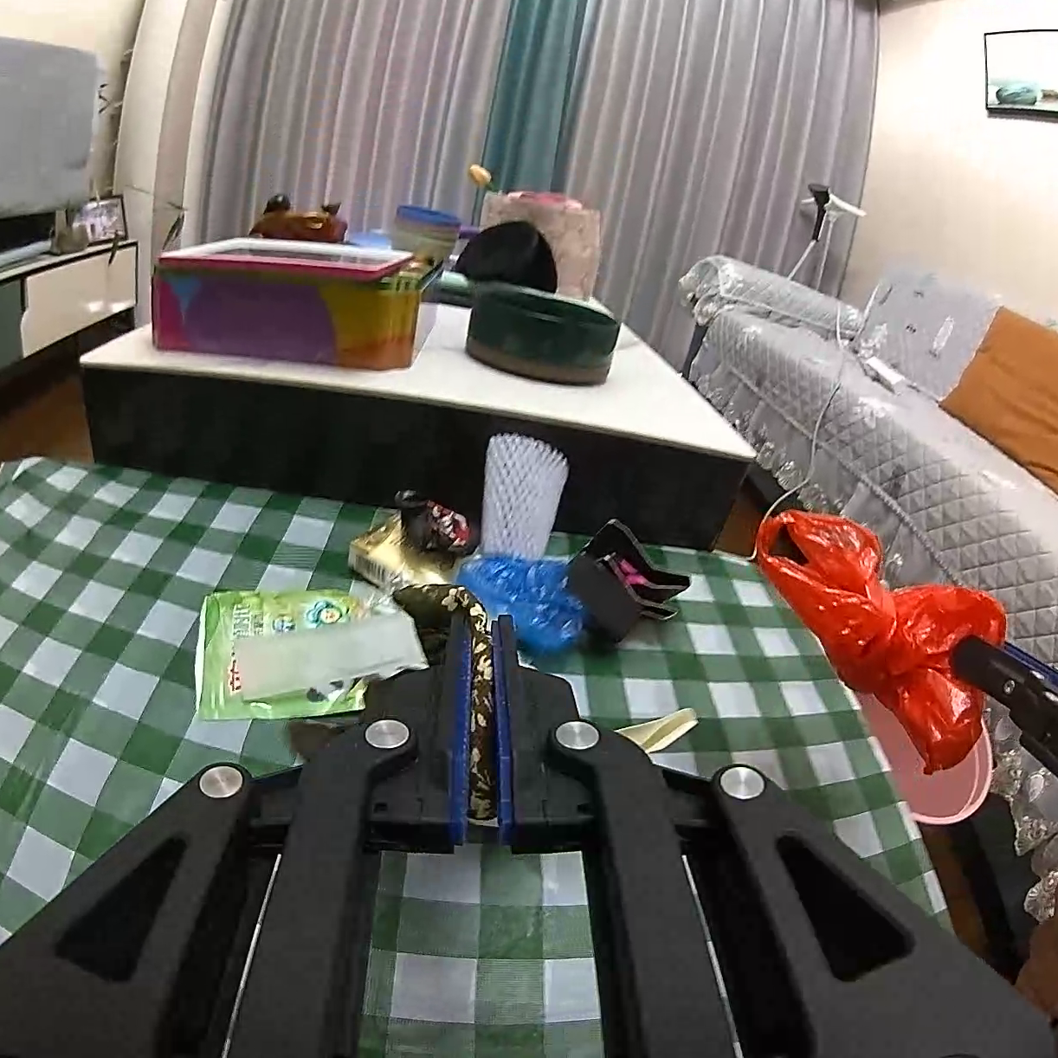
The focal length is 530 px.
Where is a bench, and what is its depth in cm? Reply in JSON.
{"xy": [51, 557], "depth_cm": 28.9}
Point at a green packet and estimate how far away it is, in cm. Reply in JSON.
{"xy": [276, 626], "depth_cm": 28.9}
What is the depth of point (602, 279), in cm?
211.5
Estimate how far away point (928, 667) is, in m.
0.15
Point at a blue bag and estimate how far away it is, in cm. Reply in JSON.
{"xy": [527, 596], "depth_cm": 29.5}
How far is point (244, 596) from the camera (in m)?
0.31
